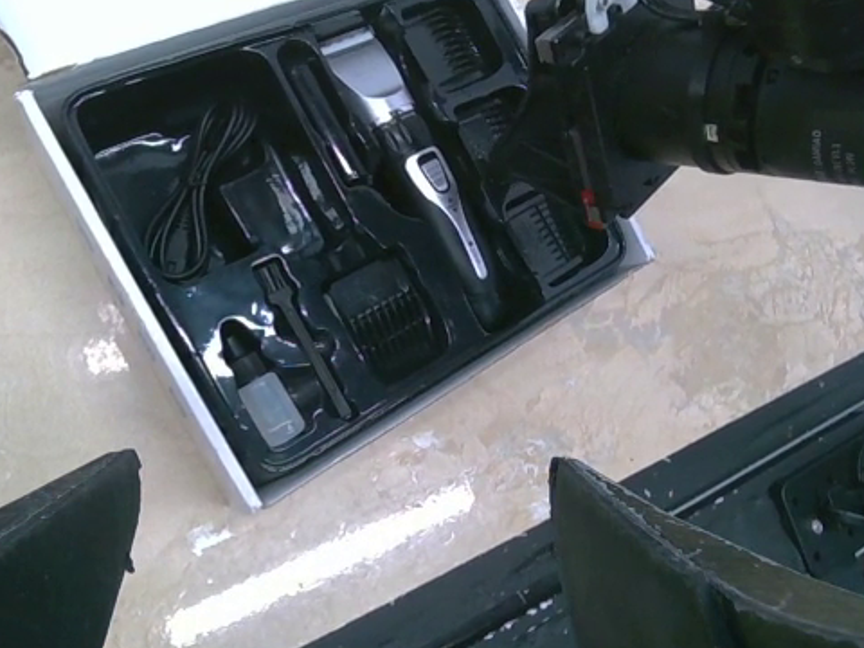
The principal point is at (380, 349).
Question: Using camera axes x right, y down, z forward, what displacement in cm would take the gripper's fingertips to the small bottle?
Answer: (-4.0, 0.5, 17.0)

